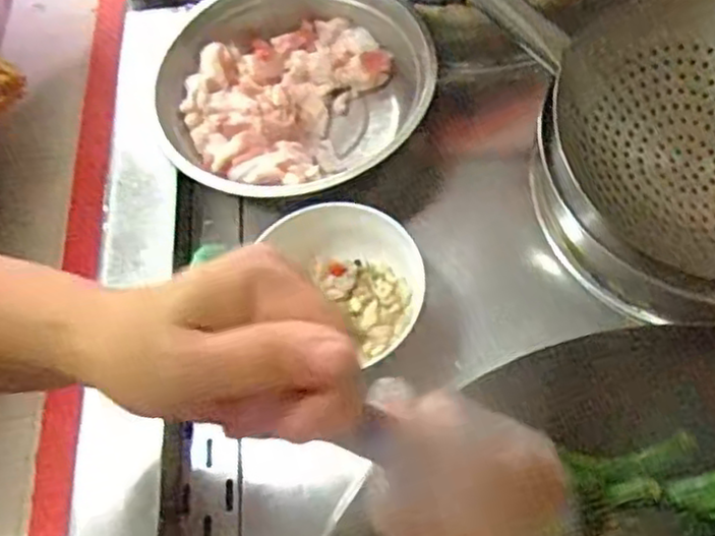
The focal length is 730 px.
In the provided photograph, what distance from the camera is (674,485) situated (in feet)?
1.47

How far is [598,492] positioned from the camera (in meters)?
0.46

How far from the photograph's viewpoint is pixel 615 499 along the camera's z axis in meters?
0.45

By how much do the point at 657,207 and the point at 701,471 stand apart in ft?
0.90

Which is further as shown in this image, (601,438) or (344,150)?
(344,150)

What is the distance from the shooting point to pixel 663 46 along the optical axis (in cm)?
66.5

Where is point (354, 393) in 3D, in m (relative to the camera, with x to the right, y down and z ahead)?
(-0.001, 0.044, 0.264)

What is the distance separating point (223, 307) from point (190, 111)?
0.52 m

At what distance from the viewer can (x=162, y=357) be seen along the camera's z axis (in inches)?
9.90

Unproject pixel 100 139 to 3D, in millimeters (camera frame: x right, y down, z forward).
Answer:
(-441, -222, 1288)

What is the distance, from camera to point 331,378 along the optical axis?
247 millimetres

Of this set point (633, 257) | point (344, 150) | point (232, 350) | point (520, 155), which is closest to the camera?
point (232, 350)

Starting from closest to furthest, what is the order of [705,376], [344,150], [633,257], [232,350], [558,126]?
[232,350] → [705,376] → [633,257] → [558,126] → [344,150]

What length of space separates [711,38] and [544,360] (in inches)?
15.96

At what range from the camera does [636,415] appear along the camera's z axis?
44.7 centimetres

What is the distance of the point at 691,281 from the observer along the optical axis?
0.56m

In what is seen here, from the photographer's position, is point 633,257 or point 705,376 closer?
point 705,376

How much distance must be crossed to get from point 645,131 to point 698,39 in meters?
0.10

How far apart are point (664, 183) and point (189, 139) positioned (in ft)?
1.52

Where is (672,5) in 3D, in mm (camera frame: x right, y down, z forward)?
(293, -244, 648)

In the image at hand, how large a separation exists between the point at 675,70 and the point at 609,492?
1.382 ft

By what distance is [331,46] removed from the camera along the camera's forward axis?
2.549 feet
